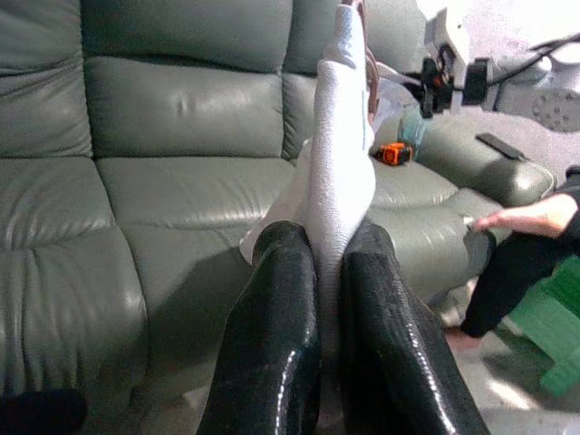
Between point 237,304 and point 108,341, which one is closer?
point 237,304

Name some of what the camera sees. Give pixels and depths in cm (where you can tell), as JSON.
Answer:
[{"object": "orange tape measure", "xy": [396, 153], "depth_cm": 127.3}, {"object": "cloth", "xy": [340, 153], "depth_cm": 8.9}, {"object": "green crate", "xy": [553, 325]}]

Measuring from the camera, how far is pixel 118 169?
82.1 cm

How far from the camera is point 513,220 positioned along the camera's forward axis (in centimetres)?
97.7

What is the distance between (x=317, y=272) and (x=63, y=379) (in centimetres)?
53.3

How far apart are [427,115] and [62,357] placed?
0.561 metres

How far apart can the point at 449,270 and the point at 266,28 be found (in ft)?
2.681

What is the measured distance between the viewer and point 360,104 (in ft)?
0.338

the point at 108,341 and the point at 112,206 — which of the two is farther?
the point at 112,206

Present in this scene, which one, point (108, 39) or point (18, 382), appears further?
point (108, 39)

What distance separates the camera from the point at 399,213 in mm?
993

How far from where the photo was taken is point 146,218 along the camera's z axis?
0.694 metres

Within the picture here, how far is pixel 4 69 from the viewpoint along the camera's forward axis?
27.85 inches

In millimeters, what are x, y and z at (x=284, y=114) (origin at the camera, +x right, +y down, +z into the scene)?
(-29, -311, 1118)

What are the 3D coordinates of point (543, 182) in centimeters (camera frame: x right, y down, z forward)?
(79.6, -10.8, 115.9)

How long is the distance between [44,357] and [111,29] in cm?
72.0

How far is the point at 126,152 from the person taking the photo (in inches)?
34.10

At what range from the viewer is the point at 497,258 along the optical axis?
1086 mm
